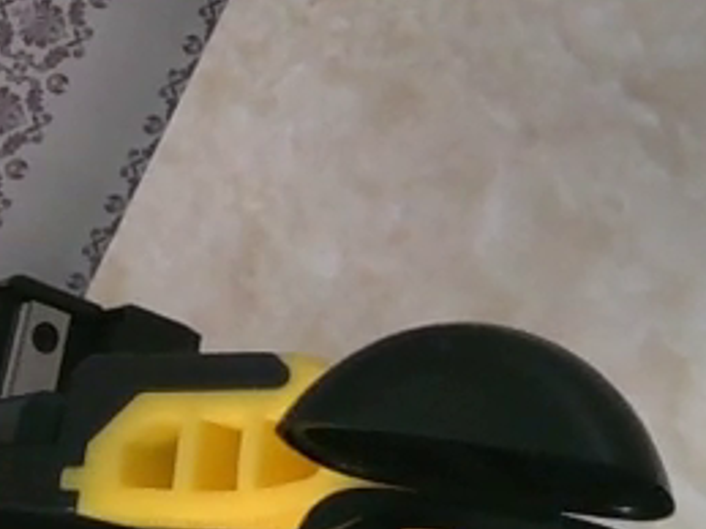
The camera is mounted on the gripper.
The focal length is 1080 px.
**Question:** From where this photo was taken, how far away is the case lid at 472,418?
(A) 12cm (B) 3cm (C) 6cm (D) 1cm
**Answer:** A

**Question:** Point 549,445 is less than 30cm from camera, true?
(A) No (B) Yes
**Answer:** B

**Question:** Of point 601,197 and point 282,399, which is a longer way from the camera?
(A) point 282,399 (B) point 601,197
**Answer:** B

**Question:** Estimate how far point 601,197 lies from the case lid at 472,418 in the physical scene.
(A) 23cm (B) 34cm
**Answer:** B

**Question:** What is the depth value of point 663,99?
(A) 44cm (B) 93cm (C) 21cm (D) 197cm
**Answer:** A

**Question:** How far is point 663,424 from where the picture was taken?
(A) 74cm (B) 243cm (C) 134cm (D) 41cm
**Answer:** D

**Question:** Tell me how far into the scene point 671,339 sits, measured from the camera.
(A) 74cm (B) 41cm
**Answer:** B

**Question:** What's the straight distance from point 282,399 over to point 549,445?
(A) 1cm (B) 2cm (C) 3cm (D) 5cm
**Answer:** D

